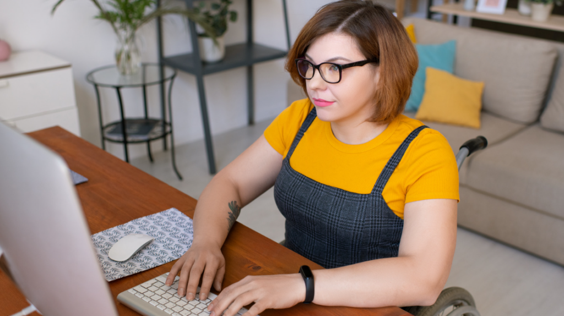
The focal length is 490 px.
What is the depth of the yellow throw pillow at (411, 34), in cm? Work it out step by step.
Edges: (410, 23), (414, 43)
True size ≈ 12.8 cm
Size in pixels = √((414 − 410)² + (43 − 23)²) = 20 px
Depth = focal length × true size / size in pixels = 490 × 12.8 / 20 = 313.6 cm
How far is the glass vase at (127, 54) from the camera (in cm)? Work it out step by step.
Edges: (124, 29), (129, 75)
True size ≈ 25.0 cm
Size in pixels = √((129 − 124)² + (75 − 29)²) = 46 px
Depth = focal length × true size / size in pixels = 490 × 25.0 / 46 = 266.3 cm
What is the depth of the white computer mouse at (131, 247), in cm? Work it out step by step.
Edges: (111, 259), (145, 234)
True size ≈ 8.5 cm
Size in pixels = √((145 − 111)² + (259 − 234)²) = 42 px
Depth = focal length × true size / size in pixels = 490 × 8.5 / 42 = 99.2 cm
